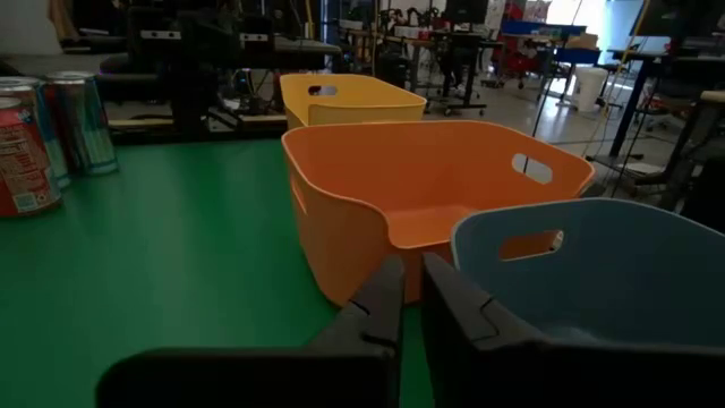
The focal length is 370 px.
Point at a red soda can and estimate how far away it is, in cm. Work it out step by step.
Position in the image: (28, 187)
Edges: (30, 110), (30, 214)
Size in pixels = 214 - 110 = 104 px
Physical size ≈ 11.5 cm
Depth = focal length · physical size / size in pixels = 370 · 11.5 / 104 = 40.9 cm
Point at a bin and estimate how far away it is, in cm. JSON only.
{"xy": [391, 179], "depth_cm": 44.2}
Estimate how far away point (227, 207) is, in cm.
45.6
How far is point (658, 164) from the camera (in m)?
2.83
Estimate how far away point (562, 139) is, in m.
3.19
